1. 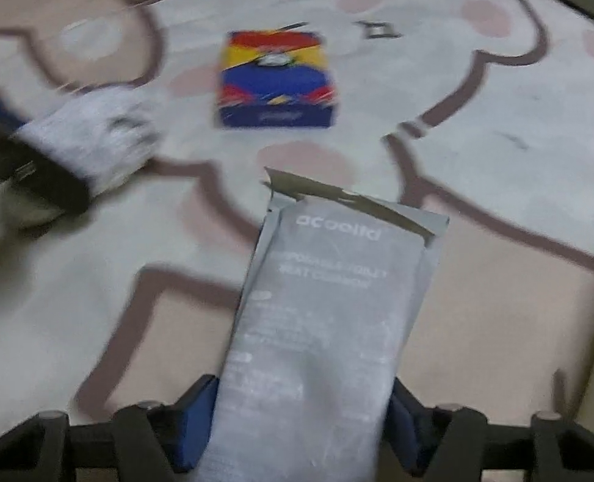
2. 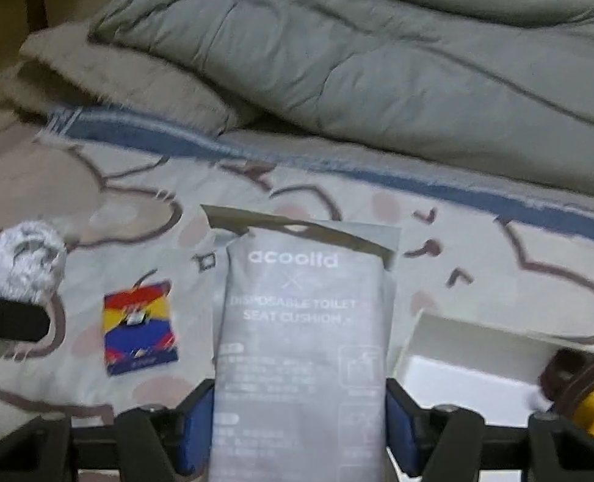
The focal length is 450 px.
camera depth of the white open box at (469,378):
32 cm
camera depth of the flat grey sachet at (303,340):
12 cm
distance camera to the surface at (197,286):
42 cm
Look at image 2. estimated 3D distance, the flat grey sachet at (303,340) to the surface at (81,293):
36 cm
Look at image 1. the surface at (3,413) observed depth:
13 cm
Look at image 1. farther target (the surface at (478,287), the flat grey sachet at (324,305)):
the surface at (478,287)
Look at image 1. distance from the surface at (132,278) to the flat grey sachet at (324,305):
9 cm
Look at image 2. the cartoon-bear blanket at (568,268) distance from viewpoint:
41 cm
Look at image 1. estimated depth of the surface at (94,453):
8 cm
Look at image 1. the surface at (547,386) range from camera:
16 cm
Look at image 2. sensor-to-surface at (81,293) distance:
41 cm
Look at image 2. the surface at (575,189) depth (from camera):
57 cm
